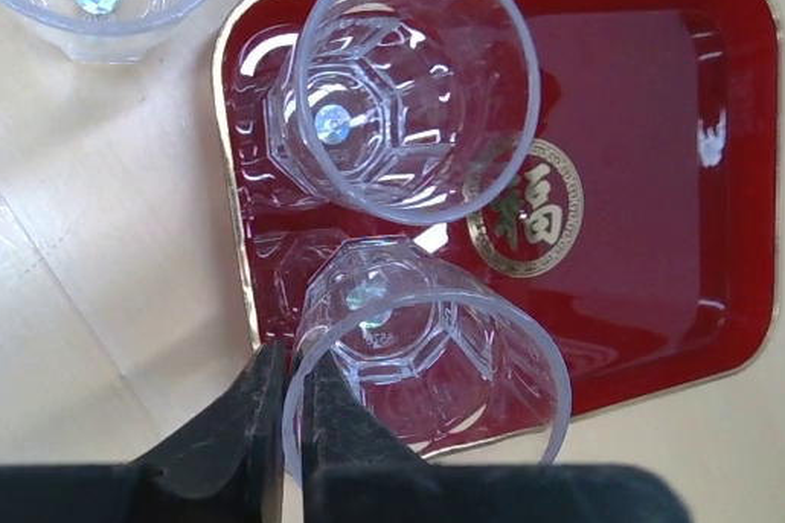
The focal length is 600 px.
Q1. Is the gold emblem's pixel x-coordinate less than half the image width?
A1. no

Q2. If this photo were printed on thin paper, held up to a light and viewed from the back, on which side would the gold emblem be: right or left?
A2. left

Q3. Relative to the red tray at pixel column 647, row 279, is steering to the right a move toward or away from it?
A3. toward

